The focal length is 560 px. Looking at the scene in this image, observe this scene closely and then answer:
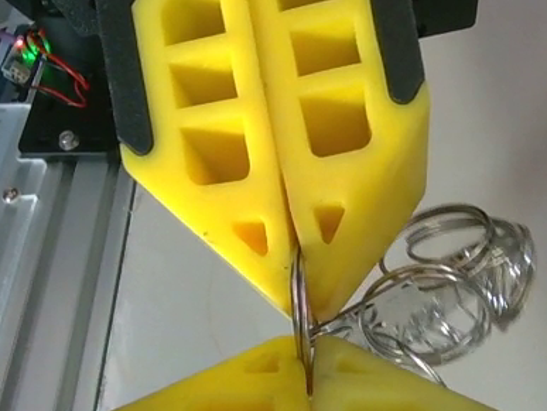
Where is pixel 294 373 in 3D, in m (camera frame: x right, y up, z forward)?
(0.003, -0.023, 0.079)

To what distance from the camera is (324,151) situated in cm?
9.4

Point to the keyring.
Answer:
(300, 315)

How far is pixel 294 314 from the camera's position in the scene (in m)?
0.085

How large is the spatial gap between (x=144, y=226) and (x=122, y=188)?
0.034 metres

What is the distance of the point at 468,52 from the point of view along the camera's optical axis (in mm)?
433

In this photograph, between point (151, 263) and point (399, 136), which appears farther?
point (151, 263)

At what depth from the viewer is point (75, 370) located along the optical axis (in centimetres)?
30.9

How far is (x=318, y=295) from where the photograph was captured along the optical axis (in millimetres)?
88

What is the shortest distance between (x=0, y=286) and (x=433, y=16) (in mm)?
297

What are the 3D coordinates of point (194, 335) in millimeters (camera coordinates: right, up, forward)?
(-43, -72, 316)

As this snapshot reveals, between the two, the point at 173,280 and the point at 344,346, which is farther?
the point at 173,280

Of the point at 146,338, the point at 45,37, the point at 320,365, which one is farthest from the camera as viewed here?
the point at 45,37

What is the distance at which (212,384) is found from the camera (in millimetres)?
76

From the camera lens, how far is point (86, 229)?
35.5 cm

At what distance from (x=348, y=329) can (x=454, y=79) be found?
0.727 ft

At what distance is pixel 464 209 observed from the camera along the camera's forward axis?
0.354 metres

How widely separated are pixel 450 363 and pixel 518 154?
16.1 cm
